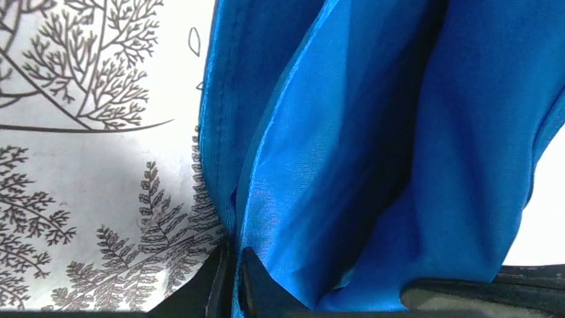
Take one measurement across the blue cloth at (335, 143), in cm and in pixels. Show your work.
Physical size ≈ 10.0 cm
Edges: (201, 143), (548, 143)
Size in the image = 548 - 201 = 347 px
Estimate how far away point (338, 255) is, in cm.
17.7
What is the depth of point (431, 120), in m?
0.131
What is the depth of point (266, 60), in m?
0.106
